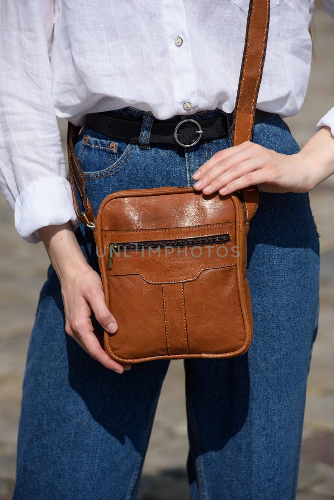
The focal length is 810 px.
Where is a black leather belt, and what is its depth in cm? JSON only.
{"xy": [164, 127], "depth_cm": 111.7}
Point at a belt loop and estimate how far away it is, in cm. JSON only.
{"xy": [146, 131], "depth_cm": 111.4}
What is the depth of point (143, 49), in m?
1.081
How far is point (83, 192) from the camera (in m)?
1.130
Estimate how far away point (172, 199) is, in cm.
108.5
